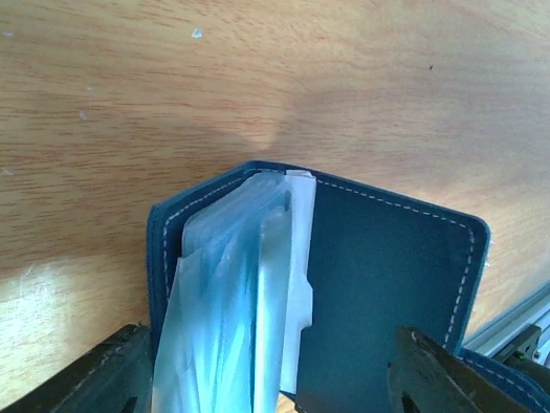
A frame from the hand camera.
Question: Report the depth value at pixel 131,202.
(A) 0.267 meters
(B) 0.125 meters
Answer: (B)

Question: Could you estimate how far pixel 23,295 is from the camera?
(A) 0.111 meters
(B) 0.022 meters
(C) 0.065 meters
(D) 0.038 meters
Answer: (A)

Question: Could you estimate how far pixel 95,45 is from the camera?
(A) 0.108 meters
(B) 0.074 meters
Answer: (A)

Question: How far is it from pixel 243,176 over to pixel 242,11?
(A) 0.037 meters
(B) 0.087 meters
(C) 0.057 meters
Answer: (C)

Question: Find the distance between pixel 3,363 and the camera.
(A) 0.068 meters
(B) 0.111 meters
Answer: (B)

